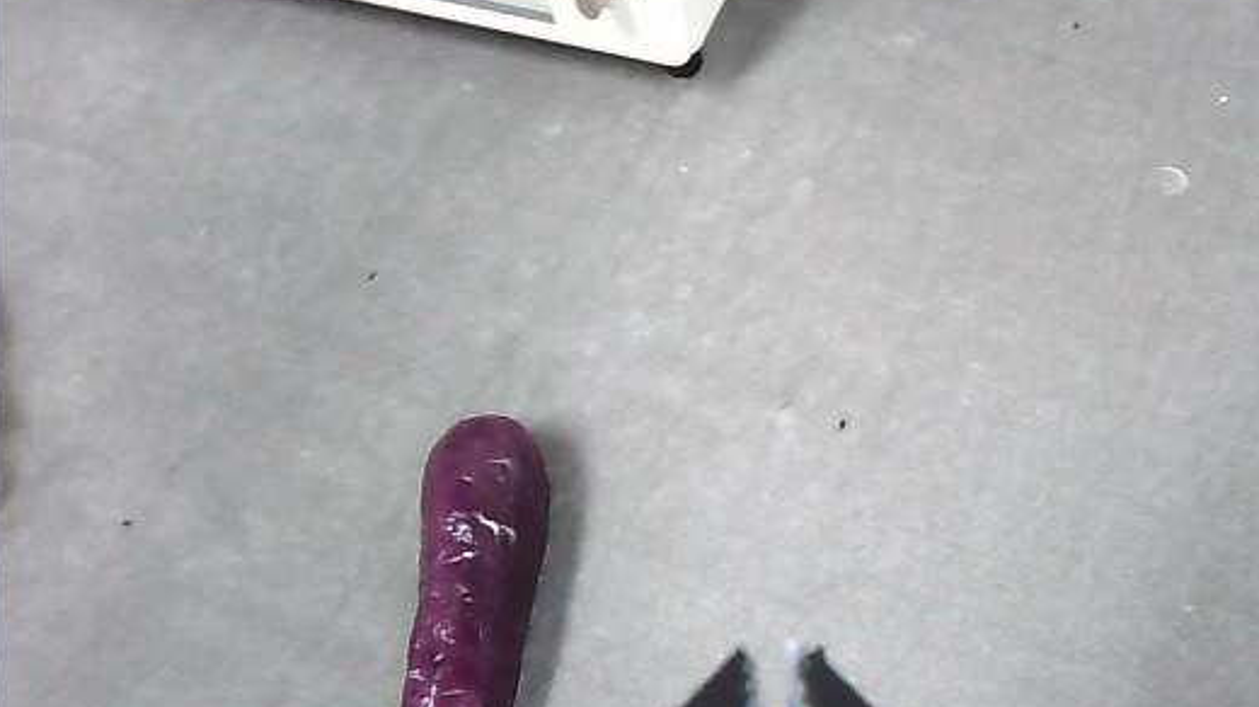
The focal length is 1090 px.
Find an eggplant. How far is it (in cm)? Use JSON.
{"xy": [483, 485], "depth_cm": 36.8}
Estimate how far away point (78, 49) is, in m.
0.544
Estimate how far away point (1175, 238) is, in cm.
44.5
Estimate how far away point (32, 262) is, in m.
0.482
